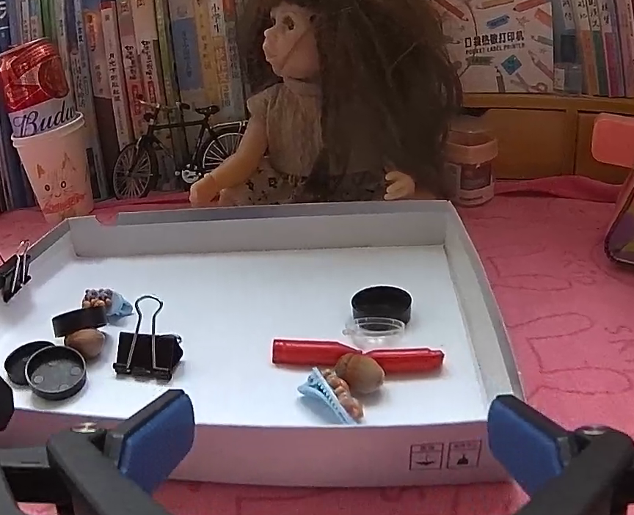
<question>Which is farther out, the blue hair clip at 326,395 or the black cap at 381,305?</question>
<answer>the black cap</answer>
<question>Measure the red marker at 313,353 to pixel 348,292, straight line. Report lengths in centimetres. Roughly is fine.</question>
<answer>about 8 centimeters</answer>
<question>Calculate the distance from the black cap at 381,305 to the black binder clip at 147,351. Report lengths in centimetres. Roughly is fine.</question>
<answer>about 13 centimeters</answer>
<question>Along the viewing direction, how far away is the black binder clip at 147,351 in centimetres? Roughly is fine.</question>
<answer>about 27 centimeters</answer>
